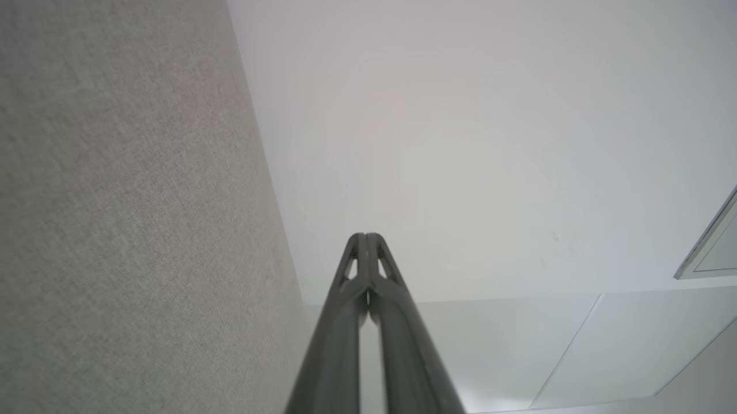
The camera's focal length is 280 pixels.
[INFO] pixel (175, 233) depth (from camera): 8.0 inches
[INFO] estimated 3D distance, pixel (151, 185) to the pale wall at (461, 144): 20.7 inches
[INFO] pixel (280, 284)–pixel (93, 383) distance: 11.1 inches
